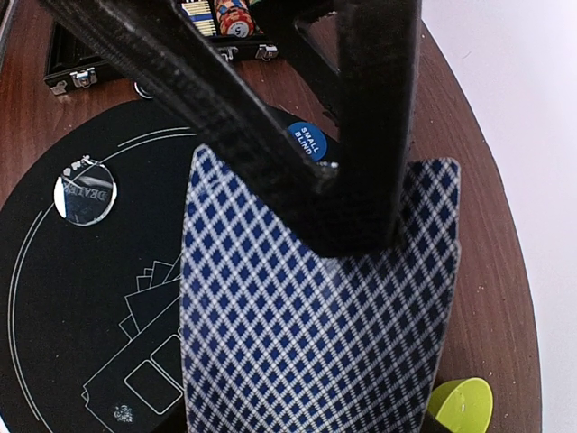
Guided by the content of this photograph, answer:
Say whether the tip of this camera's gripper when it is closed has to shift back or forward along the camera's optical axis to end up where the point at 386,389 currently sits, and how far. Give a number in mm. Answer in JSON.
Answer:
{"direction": "back", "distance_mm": 37}

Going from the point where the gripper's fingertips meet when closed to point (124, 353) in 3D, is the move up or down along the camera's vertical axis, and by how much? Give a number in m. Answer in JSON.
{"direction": "down", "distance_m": 0.067}

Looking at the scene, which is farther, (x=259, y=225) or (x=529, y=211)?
(x=529, y=211)

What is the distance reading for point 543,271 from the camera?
0.396m

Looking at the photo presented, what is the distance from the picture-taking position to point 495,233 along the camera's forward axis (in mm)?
407

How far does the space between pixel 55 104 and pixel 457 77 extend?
61.9cm

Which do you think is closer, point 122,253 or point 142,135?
point 122,253

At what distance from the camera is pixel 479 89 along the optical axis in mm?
445

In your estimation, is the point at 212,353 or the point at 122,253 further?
the point at 122,253

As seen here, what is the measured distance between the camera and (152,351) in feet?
0.755

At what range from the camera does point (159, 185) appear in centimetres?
26.5

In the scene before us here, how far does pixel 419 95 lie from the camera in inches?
16.41

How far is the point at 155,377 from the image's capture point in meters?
0.225

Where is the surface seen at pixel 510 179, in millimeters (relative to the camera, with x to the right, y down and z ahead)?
(375, -58, 432)

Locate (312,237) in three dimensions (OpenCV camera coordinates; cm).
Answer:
(0.4, 0.4, 5.6)

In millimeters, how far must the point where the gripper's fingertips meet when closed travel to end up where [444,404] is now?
271

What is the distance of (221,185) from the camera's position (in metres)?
0.061

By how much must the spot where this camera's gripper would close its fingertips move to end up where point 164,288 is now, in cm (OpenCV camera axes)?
(-11.3, 1.0, 15.5)

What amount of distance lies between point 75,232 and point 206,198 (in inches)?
9.73

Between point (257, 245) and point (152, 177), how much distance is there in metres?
0.242

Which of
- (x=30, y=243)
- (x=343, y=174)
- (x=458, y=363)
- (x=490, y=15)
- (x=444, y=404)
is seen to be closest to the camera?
(x=343, y=174)

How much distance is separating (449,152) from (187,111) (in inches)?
17.55

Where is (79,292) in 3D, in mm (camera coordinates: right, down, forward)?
(-188, 70, 220)

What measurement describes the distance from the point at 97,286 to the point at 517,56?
2.106 feet

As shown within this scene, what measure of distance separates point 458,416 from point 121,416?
1.268ft

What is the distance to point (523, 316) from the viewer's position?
1.303 feet

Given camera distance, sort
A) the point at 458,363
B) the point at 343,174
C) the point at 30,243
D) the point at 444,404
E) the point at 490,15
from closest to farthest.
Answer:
the point at 343,174 → the point at 30,243 → the point at 444,404 → the point at 458,363 → the point at 490,15
